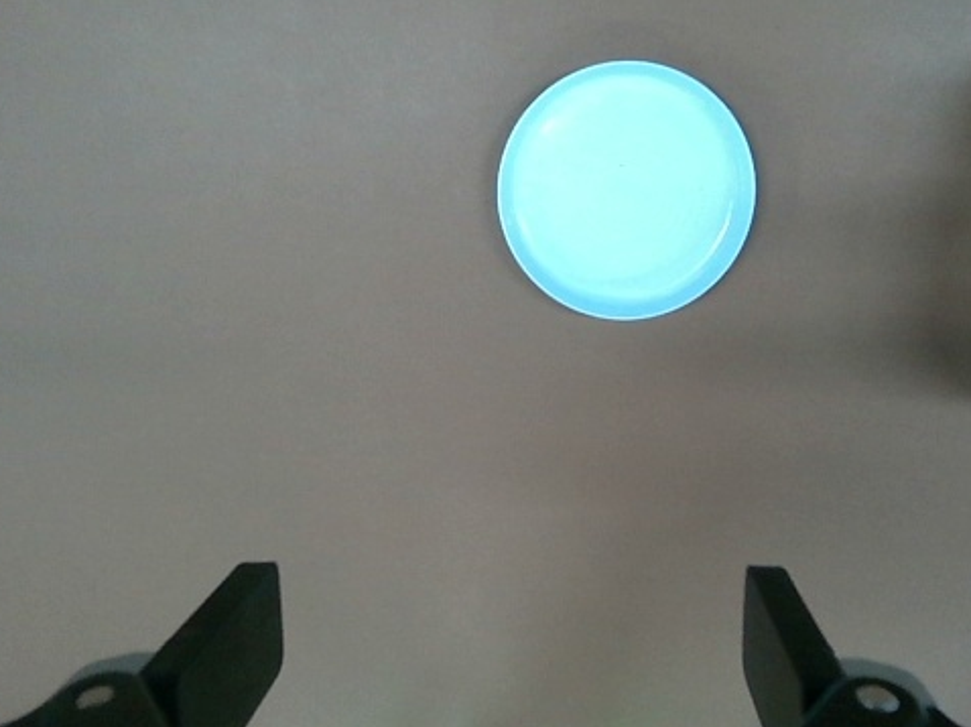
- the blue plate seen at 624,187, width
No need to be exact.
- 19 cm
